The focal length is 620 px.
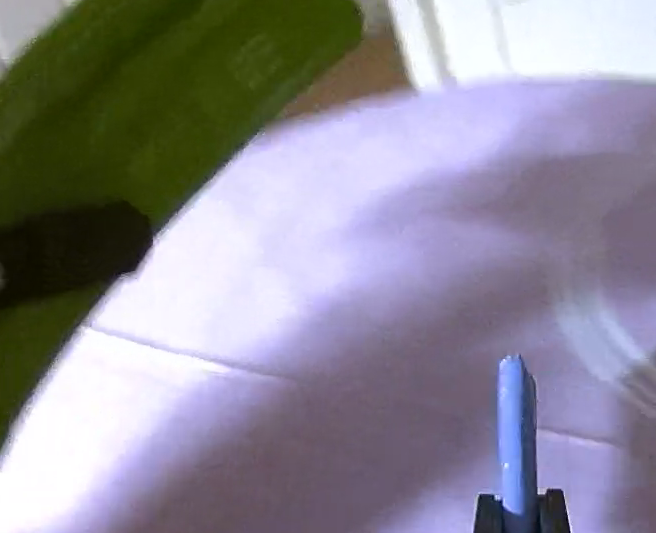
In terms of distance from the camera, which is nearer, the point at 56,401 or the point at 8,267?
the point at 8,267

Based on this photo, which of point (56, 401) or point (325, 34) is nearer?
point (325, 34)

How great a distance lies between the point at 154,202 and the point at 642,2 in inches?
40.61

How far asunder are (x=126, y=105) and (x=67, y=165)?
1.7 cm

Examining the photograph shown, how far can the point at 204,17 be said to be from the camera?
0.129m

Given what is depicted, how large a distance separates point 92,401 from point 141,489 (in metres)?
0.057

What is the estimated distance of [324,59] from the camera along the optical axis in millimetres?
145

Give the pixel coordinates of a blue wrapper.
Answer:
(518, 424)

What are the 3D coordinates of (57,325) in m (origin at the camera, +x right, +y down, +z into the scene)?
(-0.054, 0.009, 0.114)

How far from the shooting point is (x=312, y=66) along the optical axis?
143mm

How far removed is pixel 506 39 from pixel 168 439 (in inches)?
45.42

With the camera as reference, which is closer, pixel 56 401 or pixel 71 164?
pixel 71 164

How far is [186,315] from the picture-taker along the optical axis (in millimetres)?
259

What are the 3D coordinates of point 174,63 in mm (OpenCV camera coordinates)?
(-34, -43, 125)

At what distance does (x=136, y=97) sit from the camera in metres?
0.120

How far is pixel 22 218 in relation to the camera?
109 millimetres

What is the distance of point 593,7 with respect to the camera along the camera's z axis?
967 mm

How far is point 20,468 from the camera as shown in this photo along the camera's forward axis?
0.735 feet
